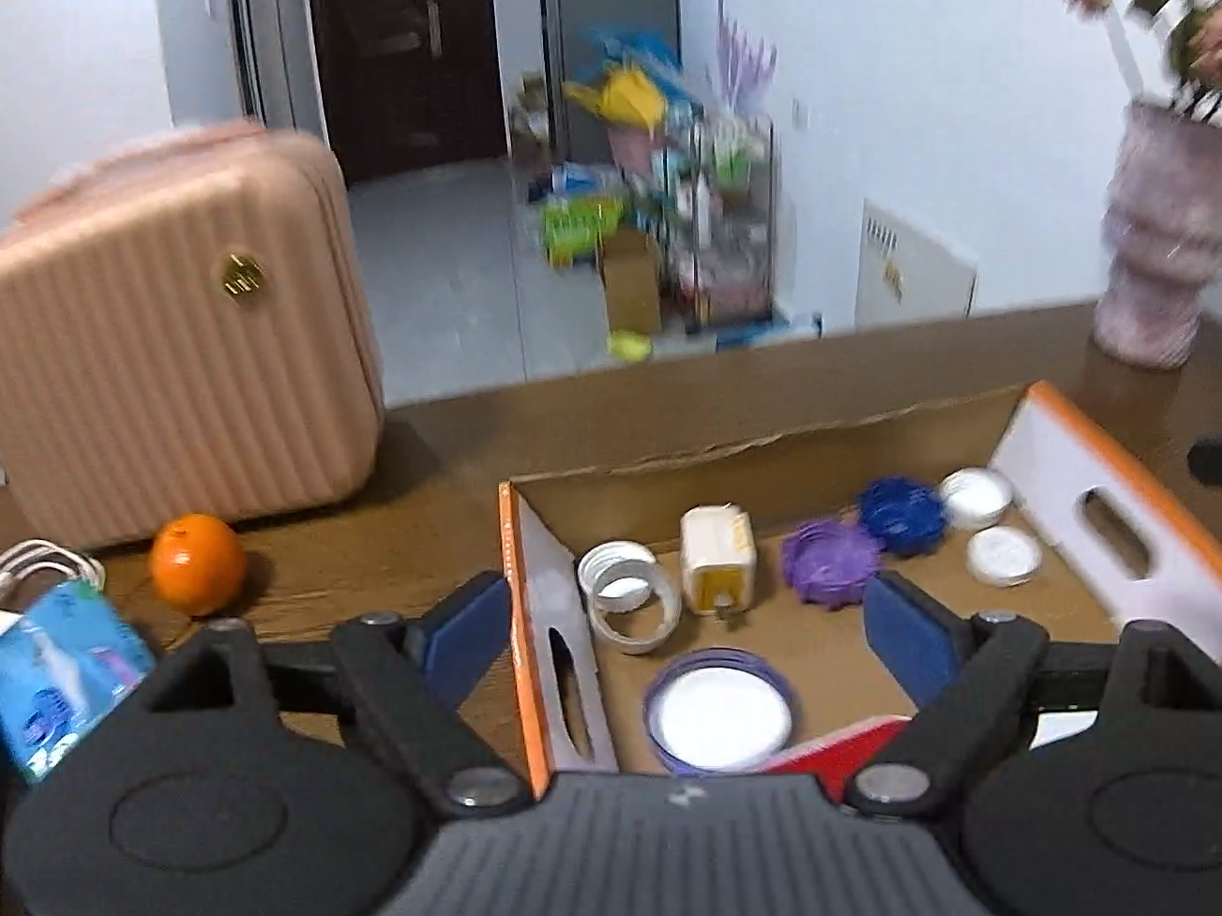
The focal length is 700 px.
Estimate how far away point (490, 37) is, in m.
3.86
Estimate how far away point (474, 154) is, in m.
4.25
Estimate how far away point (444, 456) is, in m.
0.48
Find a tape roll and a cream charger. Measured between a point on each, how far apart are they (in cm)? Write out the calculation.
Tape roll: at (627, 595), depth ~ 35.4 cm
Cream charger: at (718, 558), depth ~ 33.8 cm
Difference in the image plane ~ 5.2 cm
Depth difference = 35.4 - 33.8 = 1.6 cm
Straight-line distance = sqrt(difference in the image plane**2 + depth difference**2) = sqrt(5.2**2 + 1.6**2) = 5.4 cm
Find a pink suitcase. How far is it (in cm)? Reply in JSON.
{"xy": [168, 337], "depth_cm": 32.3}
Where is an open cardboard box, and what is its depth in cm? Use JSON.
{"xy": [771, 450], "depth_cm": 38.0}
